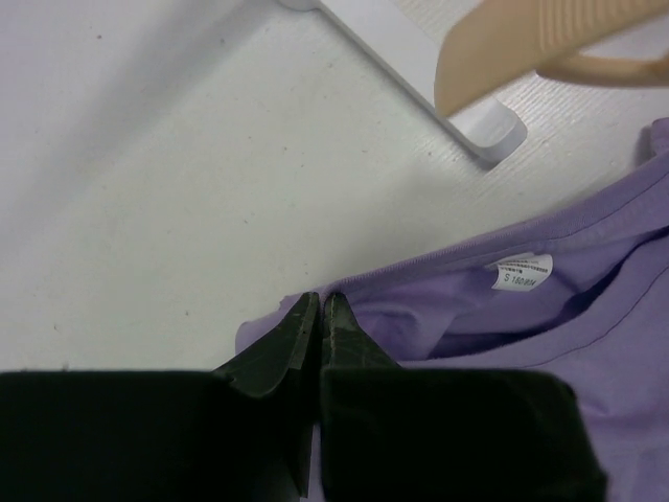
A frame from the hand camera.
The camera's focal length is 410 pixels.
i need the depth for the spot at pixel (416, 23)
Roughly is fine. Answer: Looking through the camera, the spot at pixel (416, 23) is about 0.26 m away.
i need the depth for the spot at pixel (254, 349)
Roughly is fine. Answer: Looking through the camera, the spot at pixel (254, 349) is about 0.09 m away.
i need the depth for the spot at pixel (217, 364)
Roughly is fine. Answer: Looking through the camera, the spot at pixel (217, 364) is about 0.31 m away.
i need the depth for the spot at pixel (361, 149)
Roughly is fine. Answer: Looking through the camera, the spot at pixel (361, 149) is about 0.28 m away.
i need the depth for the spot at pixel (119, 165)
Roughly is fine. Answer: Looking through the camera, the spot at pixel (119, 165) is about 0.31 m away.
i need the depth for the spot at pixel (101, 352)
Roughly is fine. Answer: Looking through the camera, the spot at pixel (101, 352) is about 0.33 m away.
